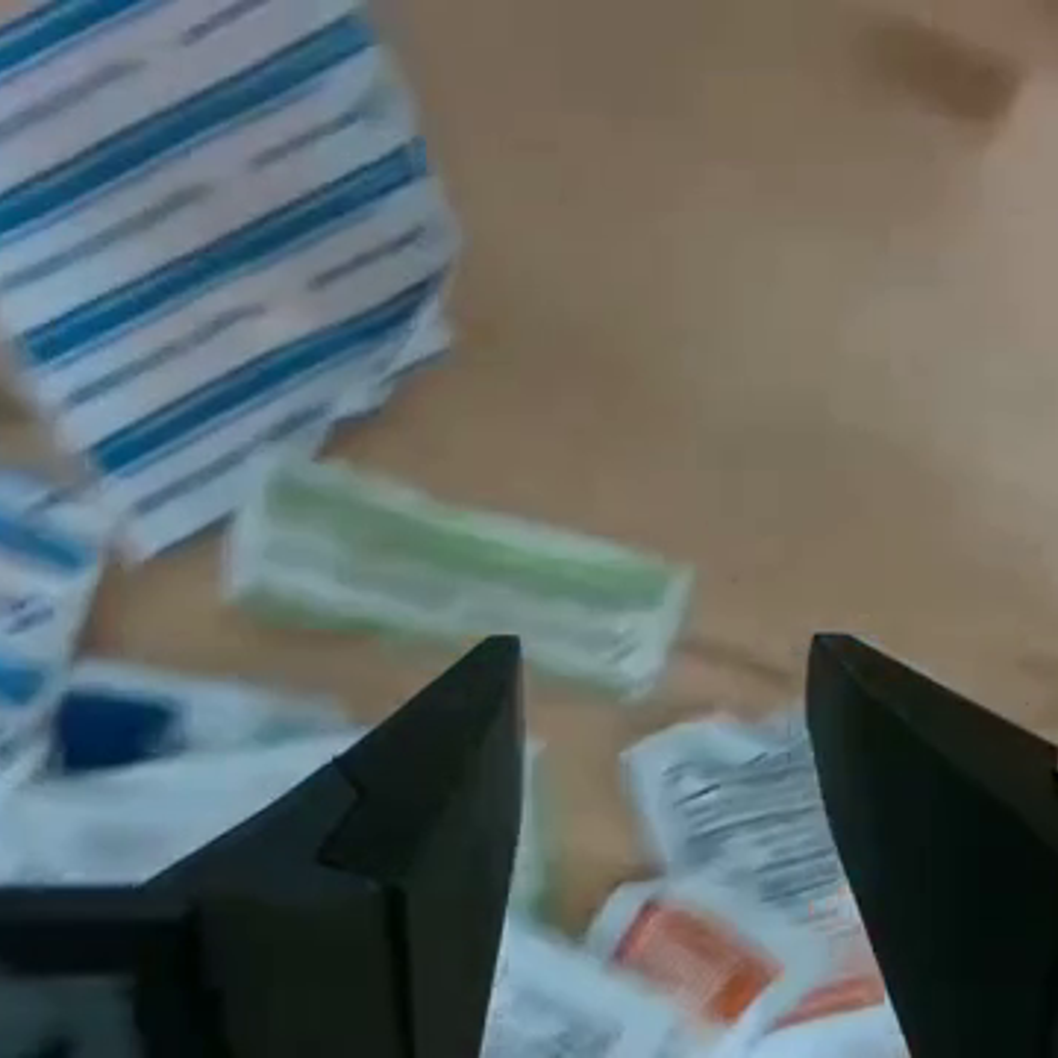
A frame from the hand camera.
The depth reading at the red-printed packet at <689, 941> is 0.143 m.
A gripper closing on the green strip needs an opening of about 0.020 m.
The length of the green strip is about 0.063 m.
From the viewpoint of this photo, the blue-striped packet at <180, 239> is 0.124 m away.
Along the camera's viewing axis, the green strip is 0.134 m out.
